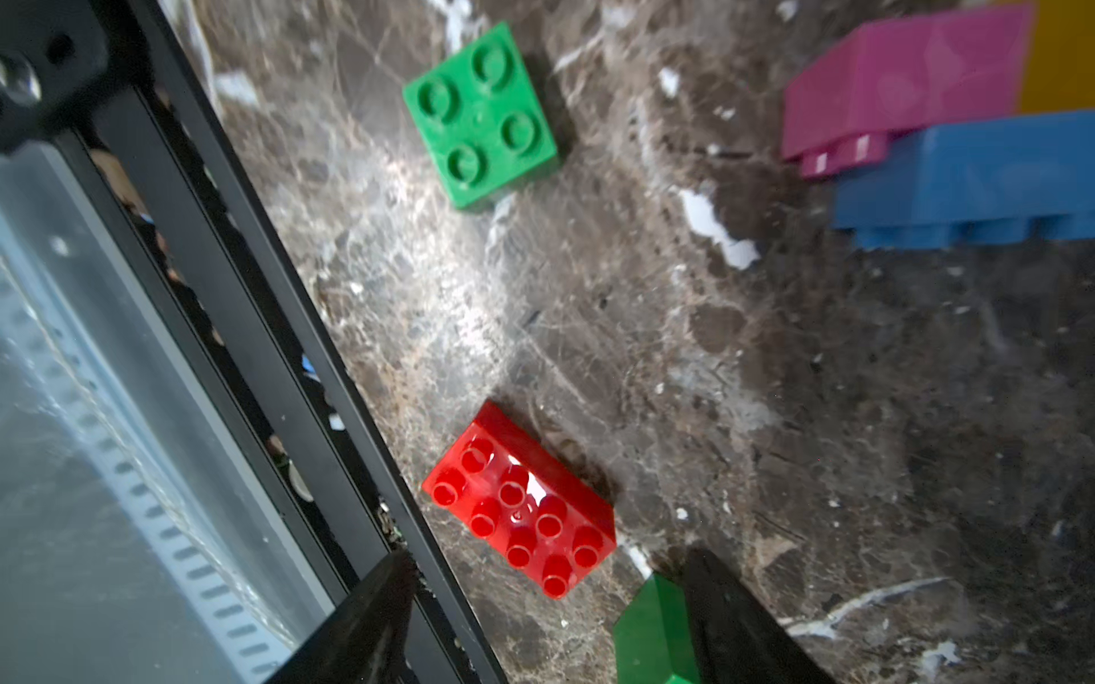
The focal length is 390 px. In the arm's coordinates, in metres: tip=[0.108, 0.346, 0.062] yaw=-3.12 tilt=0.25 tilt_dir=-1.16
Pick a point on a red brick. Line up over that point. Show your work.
Red brick: pixel (521, 503)
Going straight down, the gripper lands at: (554, 492)
Error right in the image ~ -0.010 m
Error up in the image ~ -0.002 m
Image right, in the arm's axes = (cos(yaw), sin(yaw)) = (cos(-3.12), sin(-3.12)) = (-1.000, -0.022)
Image up, in the arm's axes = (-sin(yaw), cos(yaw)) = (0.022, -1.000)
Move = error right * image right + error up * image up = -0.010 * (-1.000, -0.022) + (-0.002) * (0.022, -1.000) = (0.010, 0.002) m
New position = tip + move = (0.108, 0.346) + (0.010, 0.002) = (0.118, 0.348) m
Distance to move = sqrt(0.010**2 + 0.002**2) = 0.010 m
Already lined up (within 0.02 m)? 0.010 < 0.02, so yes
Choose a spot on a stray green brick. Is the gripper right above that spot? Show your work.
Stray green brick: pixel (652, 633)
Going straight down, the gripper lands at: (554, 492)
Error right in the image ~ 0.035 m
Error up in the image ~ -0.049 m
Image right, in the arm's axes = (cos(yaw), sin(yaw)) = (cos(-3.12), sin(-3.12)) = (-1.000, -0.022)
Image up, in the arm's axes = (-sin(yaw), cos(yaw)) = (0.022, -1.000)
Move = error right * image right + error up * image up = 0.035 * (-1.000, -0.022) + (-0.049) * (0.022, -1.000) = (-0.036, 0.048) m
New position = tip + move = (0.108, 0.346) + (-0.036, 0.048) = (0.072, 0.394) m
Distance to move = sqrt((-0.036)**2 + 0.048**2) = 0.060 m
Lined up (within 0.02 m)? 0.060 >= 0.02, so no
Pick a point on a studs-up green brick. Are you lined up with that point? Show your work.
Studs-up green brick: pixel (481, 112)
Going straight down, the gripper lands at: (554, 492)
Error right in the image ~ -0.021 m
Error up in the image ~ 0.104 m
Image right, in the arm's axes = (cos(yaw), sin(yaw)) = (cos(-3.12), sin(-3.12)) = (-1.000, -0.022)
Image up, in the arm's axes = (-sin(yaw), cos(yaw)) = (0.022, -1.000)
Move = error right * image right + error up * image up = -0.021 * (-1.000, -0.022) + 0.104 * (0.022, -1.000) = (0.023, -0.104) m
New position = tip + move = (0.108, 0.346) + (0.023, -0.104) = (0.131, 0.242) m
Distance to move = sqrt(0.023**2 + (-0.104)**2) = 0.107 m
Lined up (within 0.02 m)? 0.107 >= 0.02, so no
